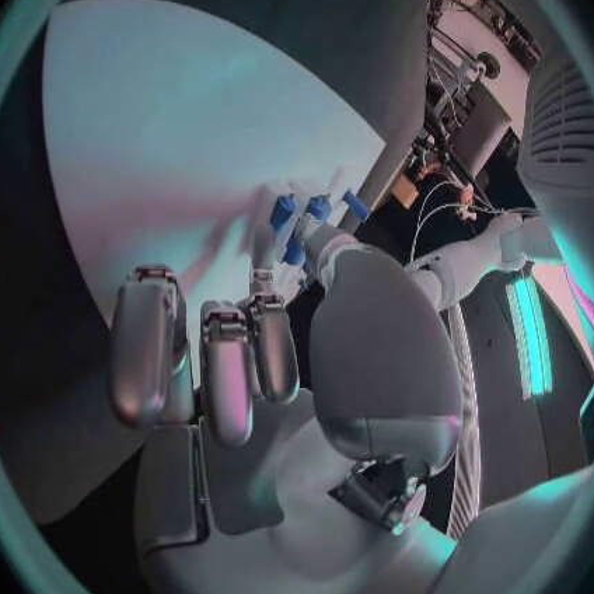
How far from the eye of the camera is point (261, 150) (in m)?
0.094

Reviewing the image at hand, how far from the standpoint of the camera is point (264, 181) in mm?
114

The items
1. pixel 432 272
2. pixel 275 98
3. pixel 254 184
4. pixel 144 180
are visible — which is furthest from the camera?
pixel 432 272

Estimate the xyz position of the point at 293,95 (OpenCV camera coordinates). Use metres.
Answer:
(-0.002, -0.090, 0.082)

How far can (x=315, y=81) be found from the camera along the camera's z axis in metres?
0.084

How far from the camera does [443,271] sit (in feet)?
1.078

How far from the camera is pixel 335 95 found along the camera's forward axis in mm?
104

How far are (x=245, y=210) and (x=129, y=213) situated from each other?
7.5cm

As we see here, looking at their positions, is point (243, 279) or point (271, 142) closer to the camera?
point (271, 142)

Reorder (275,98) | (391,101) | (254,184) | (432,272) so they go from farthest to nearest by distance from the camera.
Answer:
(432,272)
(391,101)
(254,184)
(275,98)

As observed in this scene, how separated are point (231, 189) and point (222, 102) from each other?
4.3 centimetres

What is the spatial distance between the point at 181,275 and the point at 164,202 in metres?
0.047

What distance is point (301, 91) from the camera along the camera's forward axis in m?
0.083

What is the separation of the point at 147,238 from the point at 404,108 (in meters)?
0.372

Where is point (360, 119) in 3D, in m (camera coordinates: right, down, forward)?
(0.065, -0.143, 0.151)

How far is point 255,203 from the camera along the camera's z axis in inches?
4.85

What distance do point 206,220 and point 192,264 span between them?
2.8 centimetres

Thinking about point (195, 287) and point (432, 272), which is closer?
point (195, 287)

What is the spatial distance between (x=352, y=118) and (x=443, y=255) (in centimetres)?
33.9

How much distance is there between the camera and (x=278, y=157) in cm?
10.8

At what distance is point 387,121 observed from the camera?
20.6 centimetres

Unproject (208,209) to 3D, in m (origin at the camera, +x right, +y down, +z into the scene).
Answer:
(-0.049, -0.038, 0.093)
